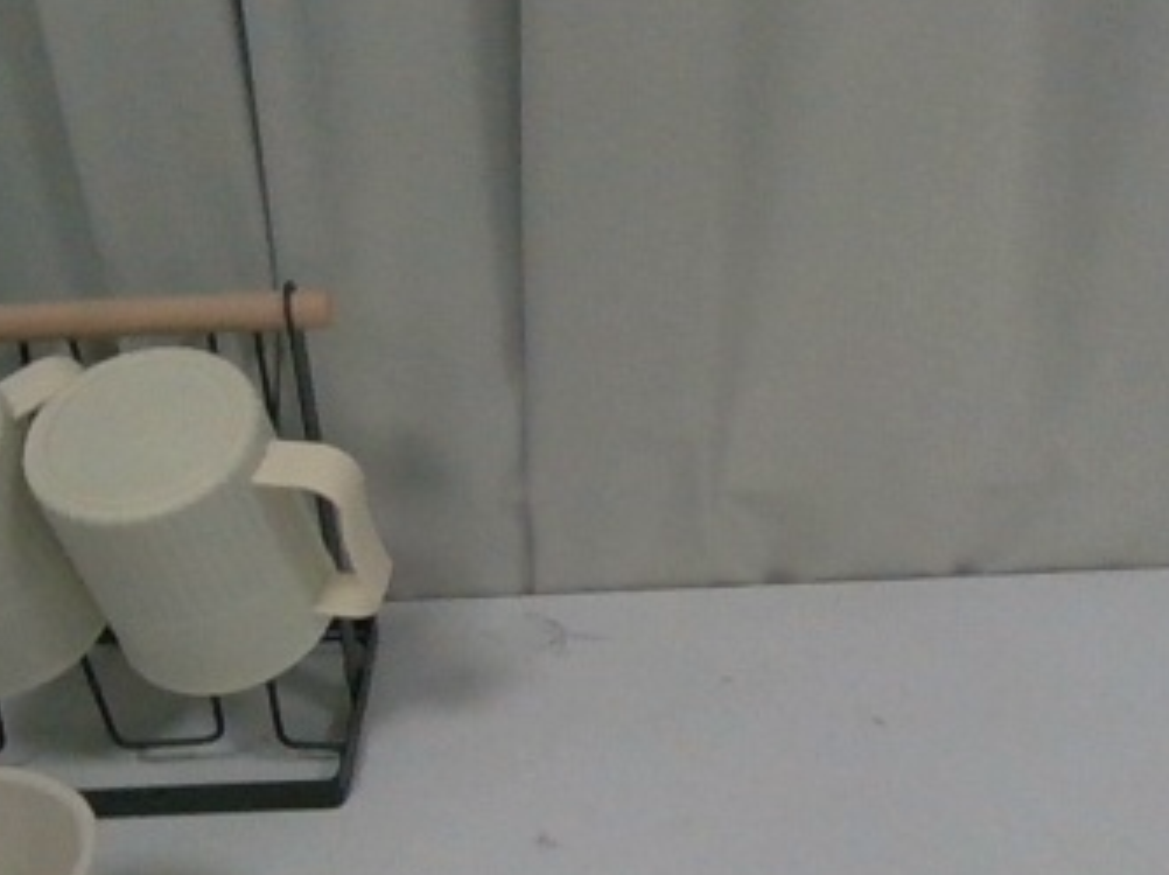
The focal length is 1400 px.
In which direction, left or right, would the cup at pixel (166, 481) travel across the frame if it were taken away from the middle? Left.
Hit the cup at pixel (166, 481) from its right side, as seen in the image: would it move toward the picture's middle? No.
